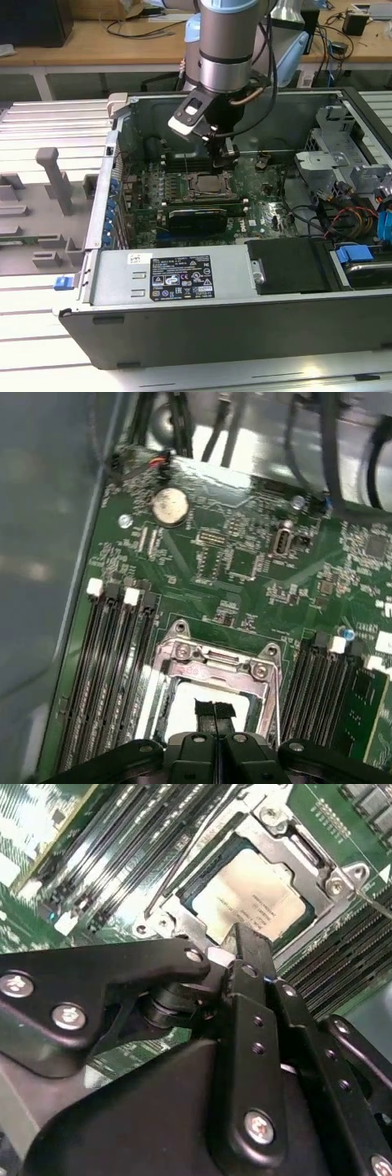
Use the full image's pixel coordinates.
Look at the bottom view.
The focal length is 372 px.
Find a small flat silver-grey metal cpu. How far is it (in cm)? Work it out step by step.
Pixel: (249, 893)
Opposite edges: (213, 939), (284, 871)
Size in pixels = √((284 − 213)² + (939 − 871)²) = 98 px
True size ≈ 4.7 cm
Distance from the camera = focal length × true size ÷ size in pixels = 372 × 4.7 ÷ 98 = 17.8 cm
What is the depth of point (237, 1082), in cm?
7.1
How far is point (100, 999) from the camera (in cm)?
8.0
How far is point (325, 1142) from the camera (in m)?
0.07
